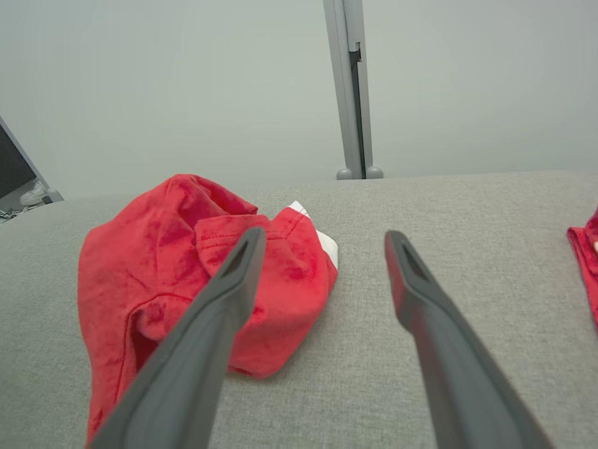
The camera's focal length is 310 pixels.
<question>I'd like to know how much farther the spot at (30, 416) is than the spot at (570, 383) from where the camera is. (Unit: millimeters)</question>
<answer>about 68 mm</answer>
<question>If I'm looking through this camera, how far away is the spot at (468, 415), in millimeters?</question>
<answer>about 52 mm</answer>
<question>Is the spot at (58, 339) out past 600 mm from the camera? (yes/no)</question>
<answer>no</answer>
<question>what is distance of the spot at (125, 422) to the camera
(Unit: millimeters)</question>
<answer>about 53 mm</answer>
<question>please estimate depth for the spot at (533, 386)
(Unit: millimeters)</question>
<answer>about 160 mm</answer>
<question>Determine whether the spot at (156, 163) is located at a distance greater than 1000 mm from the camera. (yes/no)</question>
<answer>no</answer>
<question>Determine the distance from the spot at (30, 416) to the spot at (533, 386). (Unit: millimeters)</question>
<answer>about 334 mm</answer>
